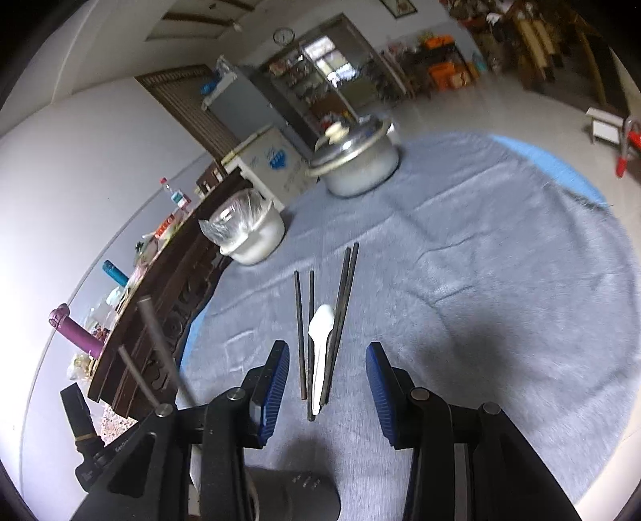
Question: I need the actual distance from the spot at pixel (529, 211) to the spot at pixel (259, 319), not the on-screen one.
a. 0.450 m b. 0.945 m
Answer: a

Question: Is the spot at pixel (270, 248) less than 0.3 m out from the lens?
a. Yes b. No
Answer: b

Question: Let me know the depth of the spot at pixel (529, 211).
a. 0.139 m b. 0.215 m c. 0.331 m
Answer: b

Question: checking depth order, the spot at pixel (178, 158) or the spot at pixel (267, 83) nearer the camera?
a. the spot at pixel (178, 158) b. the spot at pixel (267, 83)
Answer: a

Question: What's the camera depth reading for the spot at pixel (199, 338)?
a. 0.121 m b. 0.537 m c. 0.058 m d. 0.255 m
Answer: b

